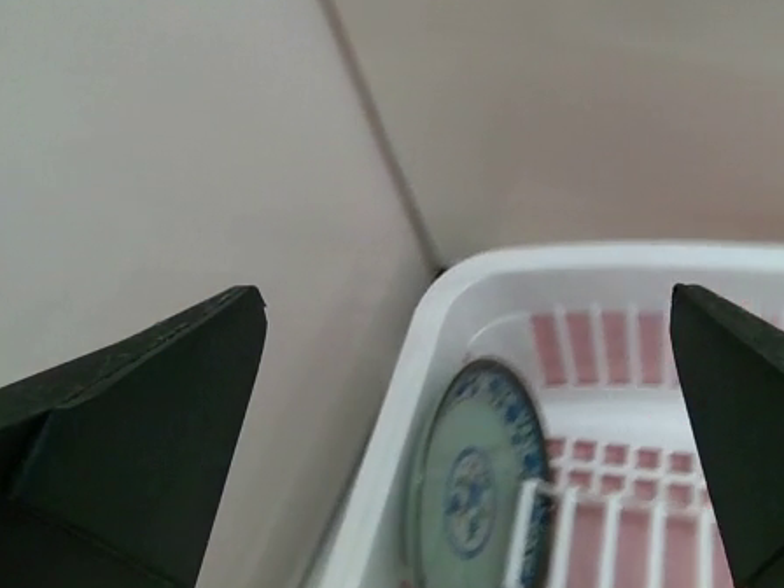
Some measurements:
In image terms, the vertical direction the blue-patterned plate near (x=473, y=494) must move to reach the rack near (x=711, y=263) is up.
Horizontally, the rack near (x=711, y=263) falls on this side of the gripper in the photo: right
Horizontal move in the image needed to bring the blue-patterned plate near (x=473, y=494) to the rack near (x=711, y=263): right.
